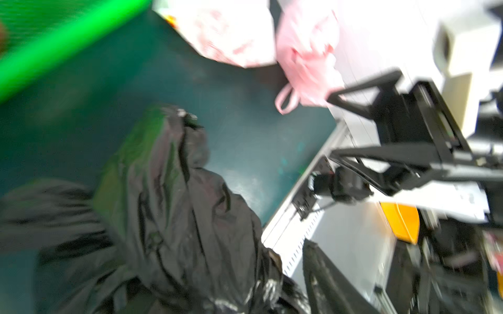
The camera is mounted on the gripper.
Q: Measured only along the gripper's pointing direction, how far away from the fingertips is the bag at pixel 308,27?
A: 392 millimeters.
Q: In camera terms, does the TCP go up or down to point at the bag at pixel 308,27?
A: Up.
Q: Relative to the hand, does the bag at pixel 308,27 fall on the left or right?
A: Right.
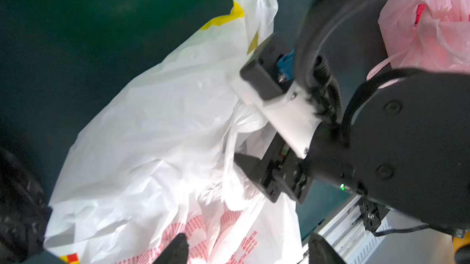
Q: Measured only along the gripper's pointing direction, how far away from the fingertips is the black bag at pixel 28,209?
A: 51 millimeters.
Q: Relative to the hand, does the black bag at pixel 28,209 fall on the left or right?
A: Left.
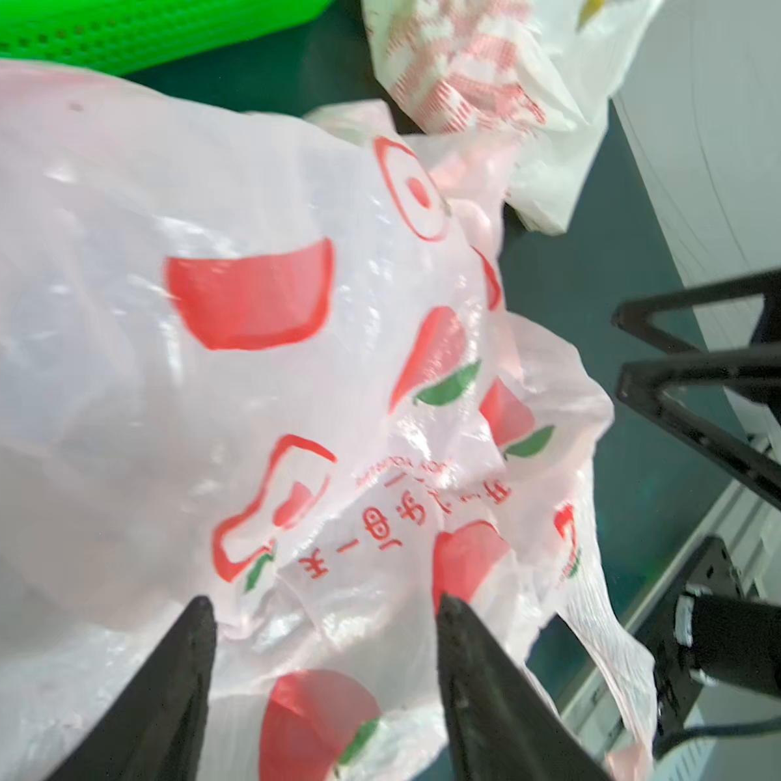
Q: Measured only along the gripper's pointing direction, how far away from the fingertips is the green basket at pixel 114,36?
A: 164 millimeters.
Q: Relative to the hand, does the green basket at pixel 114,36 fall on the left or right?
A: Left.
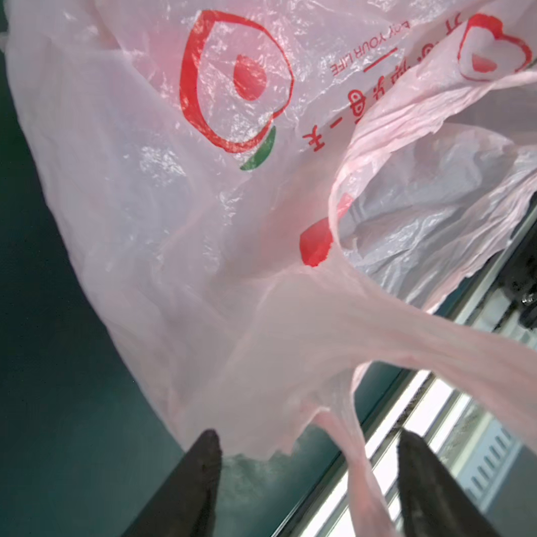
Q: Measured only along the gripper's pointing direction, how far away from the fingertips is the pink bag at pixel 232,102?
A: 137 millimeters.
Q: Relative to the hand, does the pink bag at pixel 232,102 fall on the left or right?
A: Left.
